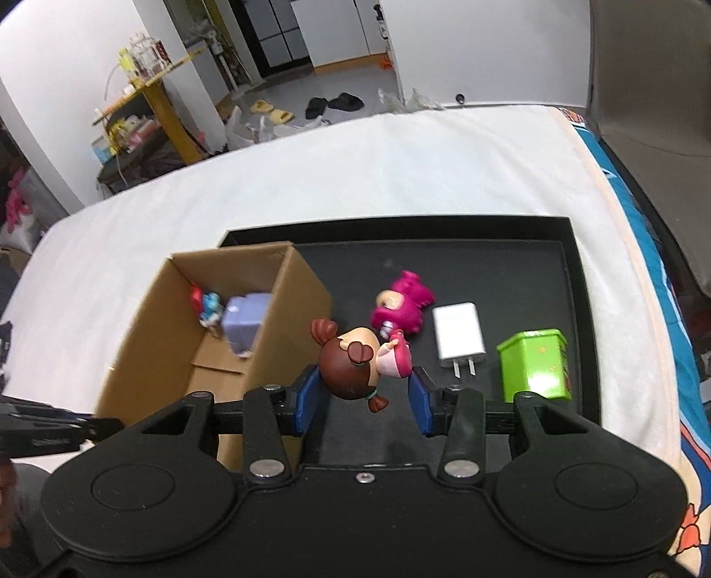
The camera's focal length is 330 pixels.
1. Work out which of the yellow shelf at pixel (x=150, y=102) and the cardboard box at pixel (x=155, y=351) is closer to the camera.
cardboard box
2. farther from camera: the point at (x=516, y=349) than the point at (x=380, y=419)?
No.
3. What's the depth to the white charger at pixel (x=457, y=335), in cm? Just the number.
25.5
